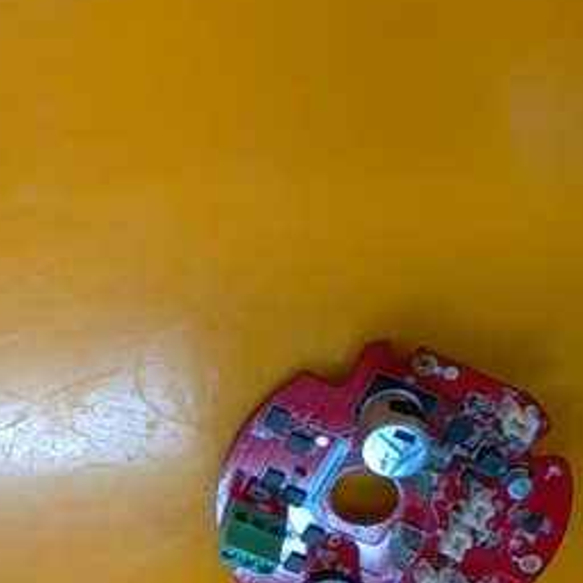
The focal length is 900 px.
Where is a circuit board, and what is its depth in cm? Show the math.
Location: (474, 508)
Edges: (232, 566), (547, 428)
Size in pixels = sqrt((547 - 232)^2 + (566 - 428)^2) = 344 px
Real size ≈ 8.7 cm
Distance from the camera = focal length * real size / size in pixels = 900 * 8.7 / 344 = 22.8 cm
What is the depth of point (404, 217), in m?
0.20
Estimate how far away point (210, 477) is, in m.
0.23
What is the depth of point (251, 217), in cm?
20.1
